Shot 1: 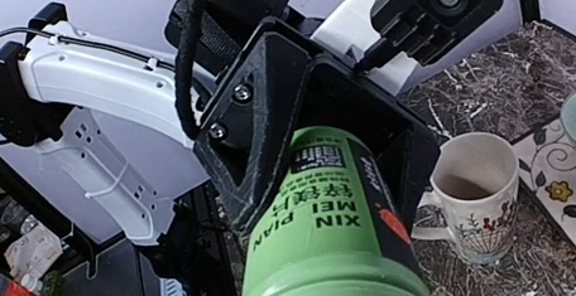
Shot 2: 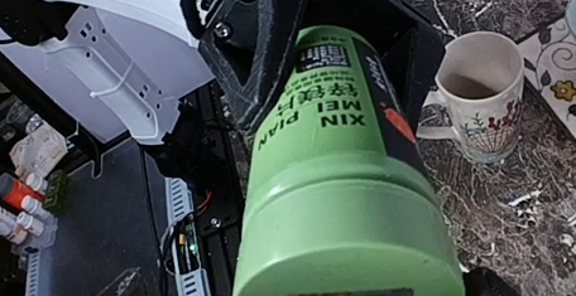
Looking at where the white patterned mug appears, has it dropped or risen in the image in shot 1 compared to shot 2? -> dropped
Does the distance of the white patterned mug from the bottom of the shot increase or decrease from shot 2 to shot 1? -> decrease
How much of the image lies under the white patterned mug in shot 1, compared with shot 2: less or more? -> less
